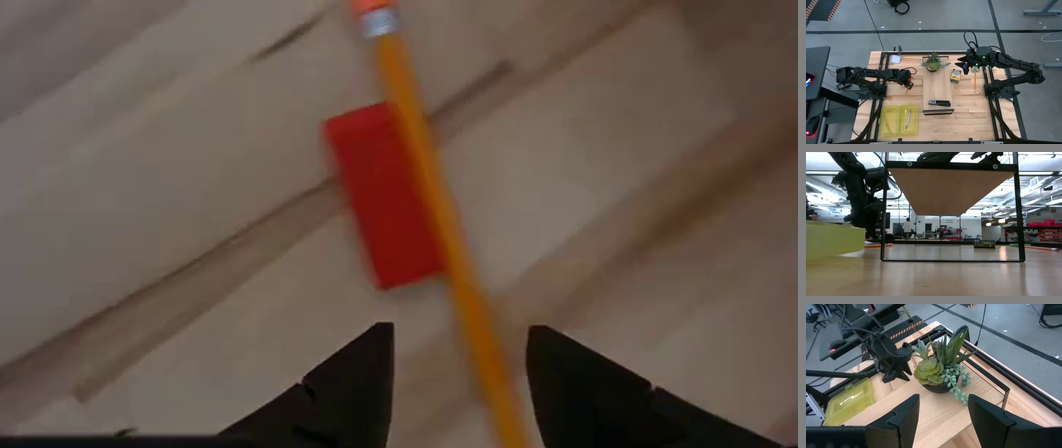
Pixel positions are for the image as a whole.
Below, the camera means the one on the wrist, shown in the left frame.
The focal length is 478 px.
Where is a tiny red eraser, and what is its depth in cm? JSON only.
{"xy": [381, 194], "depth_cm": 13.2}
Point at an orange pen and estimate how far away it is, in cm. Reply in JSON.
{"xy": [444, 250], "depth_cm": 13.4}
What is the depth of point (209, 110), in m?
0.128
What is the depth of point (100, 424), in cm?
12.9
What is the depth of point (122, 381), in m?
0.130
